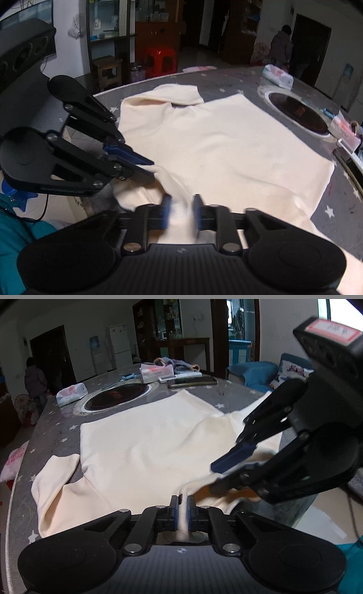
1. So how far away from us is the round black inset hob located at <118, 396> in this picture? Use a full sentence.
Seen from the camera, the round black inset hob located at <118, 396> lies at a depth of 0.51 m.
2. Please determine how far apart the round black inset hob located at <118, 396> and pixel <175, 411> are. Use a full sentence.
distance from the round black inset hob located at <118, 396> to pixel <175, 411> is roughly 0.28 m
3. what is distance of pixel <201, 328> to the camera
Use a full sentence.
Pixel <201, 328> is at a depth of 2.18 m.
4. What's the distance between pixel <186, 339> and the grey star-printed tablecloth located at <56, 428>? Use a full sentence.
From pixel <186, 339> to the grey star-printed tablecloth located at <56, 428> it is 2.39 m.
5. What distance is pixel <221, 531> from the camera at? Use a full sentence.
Along the camera's viewing axis, pixel <221, 531> is 0.08 m out.
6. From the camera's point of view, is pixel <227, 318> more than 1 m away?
yep
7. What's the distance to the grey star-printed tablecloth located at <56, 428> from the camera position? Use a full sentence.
The distance from the camera to the grey star-printed tablecloth located at <56, 428> is 0.39 m.
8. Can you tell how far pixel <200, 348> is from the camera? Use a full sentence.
Pixel <200, 348> lies at roughly 2.47 m from the camera.
